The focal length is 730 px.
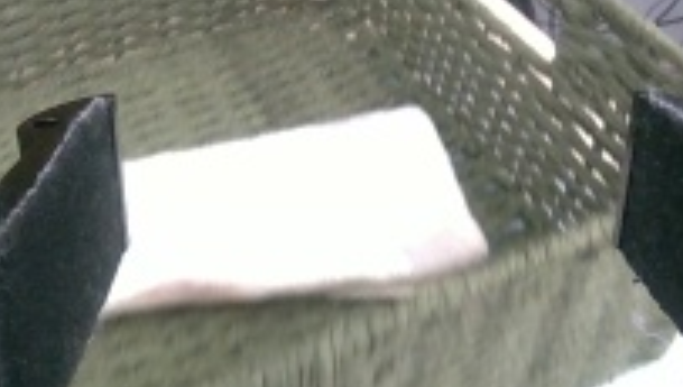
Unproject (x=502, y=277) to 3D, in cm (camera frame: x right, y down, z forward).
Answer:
(3.8, 2.0, 18.0)

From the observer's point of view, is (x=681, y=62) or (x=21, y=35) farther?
(x=21, y=35)

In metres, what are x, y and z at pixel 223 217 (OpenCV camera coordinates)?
(-0.048, 0.009, 0.295)

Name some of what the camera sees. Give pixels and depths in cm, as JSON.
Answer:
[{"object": "cloth", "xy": [257, 206], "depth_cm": 29.9}]

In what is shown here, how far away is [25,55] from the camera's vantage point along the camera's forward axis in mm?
358

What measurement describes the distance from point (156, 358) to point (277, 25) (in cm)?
20.8

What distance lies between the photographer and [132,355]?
11.05 inches

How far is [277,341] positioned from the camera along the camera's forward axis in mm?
288

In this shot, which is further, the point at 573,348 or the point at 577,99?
the point at 577,99

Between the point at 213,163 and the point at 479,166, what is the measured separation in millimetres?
126

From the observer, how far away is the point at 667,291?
10.2 centimetres

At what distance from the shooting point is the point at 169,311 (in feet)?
0.96

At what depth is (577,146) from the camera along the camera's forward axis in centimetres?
29.1

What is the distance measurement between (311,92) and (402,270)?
122 millimetres

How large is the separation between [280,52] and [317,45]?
2.1 cm

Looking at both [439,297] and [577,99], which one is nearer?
[439,297]

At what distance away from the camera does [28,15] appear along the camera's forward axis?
342 millimetres

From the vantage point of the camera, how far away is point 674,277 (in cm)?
10.1
